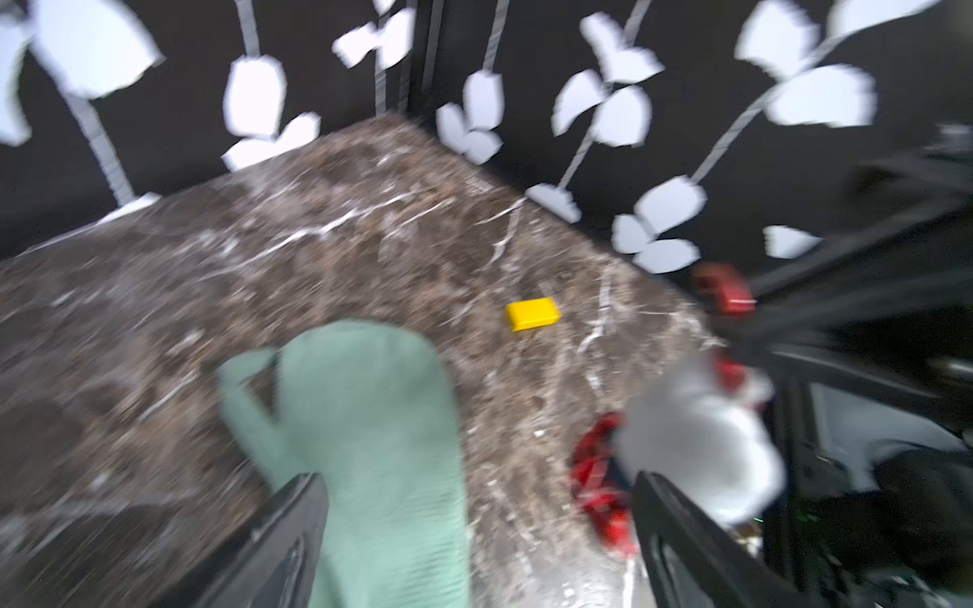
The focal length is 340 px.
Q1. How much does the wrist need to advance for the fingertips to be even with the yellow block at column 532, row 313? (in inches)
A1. Approx. 11.4 inches.

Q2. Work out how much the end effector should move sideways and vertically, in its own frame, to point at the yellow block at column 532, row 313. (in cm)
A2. Right: 6.5 centimetres, then down: 11.3 centimetres.

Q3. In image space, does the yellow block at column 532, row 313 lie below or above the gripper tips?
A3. Above.

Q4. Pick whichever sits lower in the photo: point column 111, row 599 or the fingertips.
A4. Point column 111, row 599.

